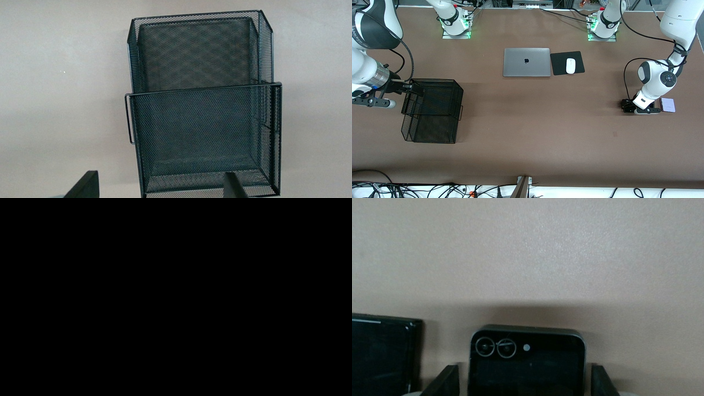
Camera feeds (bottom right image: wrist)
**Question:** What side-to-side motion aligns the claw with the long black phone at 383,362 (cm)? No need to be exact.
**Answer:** left 9 cm

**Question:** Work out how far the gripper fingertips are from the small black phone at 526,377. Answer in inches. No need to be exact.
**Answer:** 1 in

